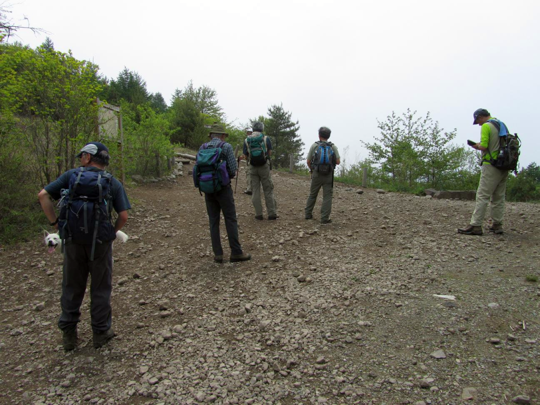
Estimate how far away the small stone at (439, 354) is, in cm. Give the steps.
Edges: (429, 355), (445, 353)
Real span ≈ 13.0 cm
Apparent span = √((445 − 429)² + (355 − 353)²) = 16 px
Focal length ≈ 350 px
Distance = focal length × real span / apparent span = 350 × 13.0 / 16 = 284.4 cm
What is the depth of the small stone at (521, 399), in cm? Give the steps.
Edges: (512, 400), (530, 400)
Real span ≈ 12.7 cm
Apparent span = 530 − 512 = 18 px
Distance = focal length × real span / apparent span = 350 × 12.7 / 18 = 246.9 cm
